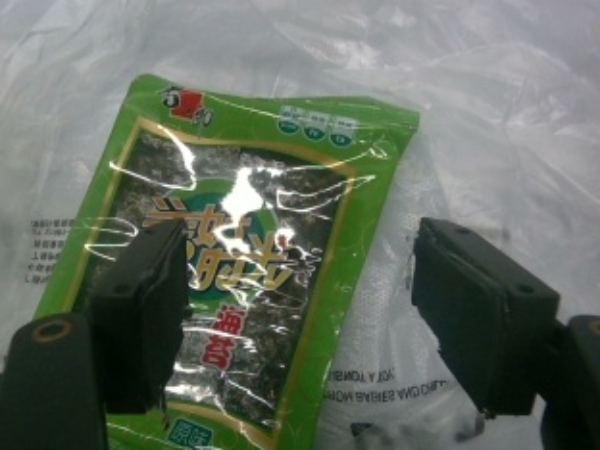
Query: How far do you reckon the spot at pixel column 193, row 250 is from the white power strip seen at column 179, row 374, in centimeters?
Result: not visible
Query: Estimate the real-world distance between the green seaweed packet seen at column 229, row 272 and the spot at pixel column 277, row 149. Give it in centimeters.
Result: 4.7
